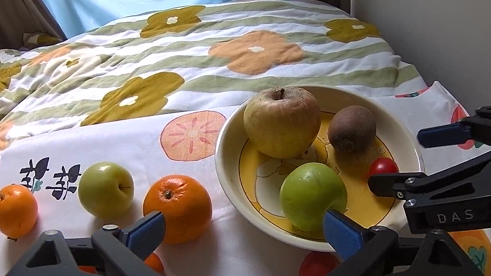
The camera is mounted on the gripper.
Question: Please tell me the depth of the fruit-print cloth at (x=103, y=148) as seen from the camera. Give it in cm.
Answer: I'd say 30.2 centimetres.

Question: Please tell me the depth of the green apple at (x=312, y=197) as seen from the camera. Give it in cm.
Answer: I'd say 18.5 centimetres.

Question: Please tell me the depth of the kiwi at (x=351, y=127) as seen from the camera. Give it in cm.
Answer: I'd say 24.3 centimetres.

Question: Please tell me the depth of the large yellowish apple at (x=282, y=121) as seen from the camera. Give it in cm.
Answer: I'd say 22.2 centimetres.

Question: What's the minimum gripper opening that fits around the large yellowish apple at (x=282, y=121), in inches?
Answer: 2.8 inches, roughly.

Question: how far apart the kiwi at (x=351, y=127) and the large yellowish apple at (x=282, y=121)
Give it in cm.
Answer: Somewhere around 7.4 centimetres.

